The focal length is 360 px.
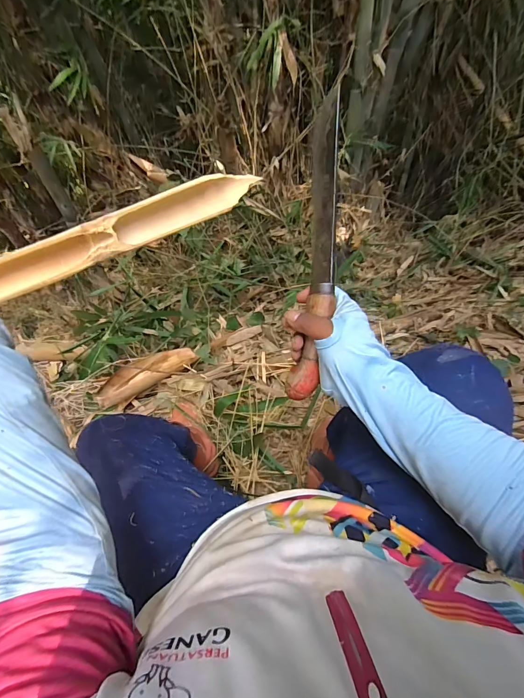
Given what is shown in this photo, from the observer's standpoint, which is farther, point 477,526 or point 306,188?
point 306,188

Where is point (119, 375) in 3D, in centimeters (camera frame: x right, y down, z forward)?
(-45.6, 8.2, 111.8)

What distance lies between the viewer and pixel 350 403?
378 mm

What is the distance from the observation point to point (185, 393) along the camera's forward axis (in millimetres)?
1098

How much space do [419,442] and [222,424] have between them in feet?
2.306

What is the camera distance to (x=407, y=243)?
2.560m

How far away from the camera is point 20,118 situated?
121.1cm

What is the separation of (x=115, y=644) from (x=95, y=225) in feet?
1.071

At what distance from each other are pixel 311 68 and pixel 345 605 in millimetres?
2467

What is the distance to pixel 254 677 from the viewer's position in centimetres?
19.0

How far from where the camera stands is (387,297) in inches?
77.52

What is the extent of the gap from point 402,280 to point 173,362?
1584mm

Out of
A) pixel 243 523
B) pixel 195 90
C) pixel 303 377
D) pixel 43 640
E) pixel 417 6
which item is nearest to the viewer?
pixel 43 640

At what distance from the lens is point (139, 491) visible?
50.9cm

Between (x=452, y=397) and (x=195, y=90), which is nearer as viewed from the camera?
(x=452, y=397)

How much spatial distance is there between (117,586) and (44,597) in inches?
2.48

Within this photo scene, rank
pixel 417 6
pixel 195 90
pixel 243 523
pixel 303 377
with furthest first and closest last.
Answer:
pixel 417 6 > pixel 195 90 > pixel 303 377 > pixel 243 523

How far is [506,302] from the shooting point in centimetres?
151.9

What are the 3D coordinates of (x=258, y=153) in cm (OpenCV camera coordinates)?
(-2.2, -114.7, 205.9)

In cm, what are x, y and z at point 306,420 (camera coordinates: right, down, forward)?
(12.2, 19.7, 100.2)

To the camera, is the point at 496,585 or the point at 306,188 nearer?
the point at 496,585

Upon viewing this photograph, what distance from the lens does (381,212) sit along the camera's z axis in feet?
7.883

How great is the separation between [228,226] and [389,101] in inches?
58.07
